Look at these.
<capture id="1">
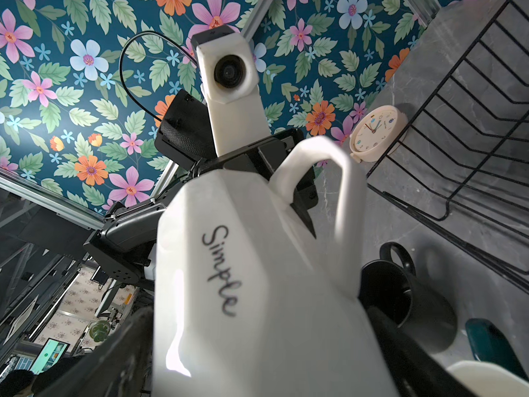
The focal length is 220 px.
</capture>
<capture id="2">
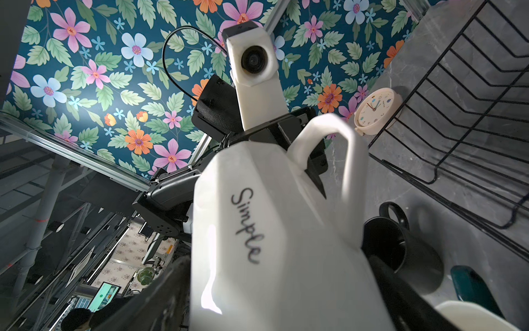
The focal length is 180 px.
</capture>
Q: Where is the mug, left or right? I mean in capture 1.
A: Right.
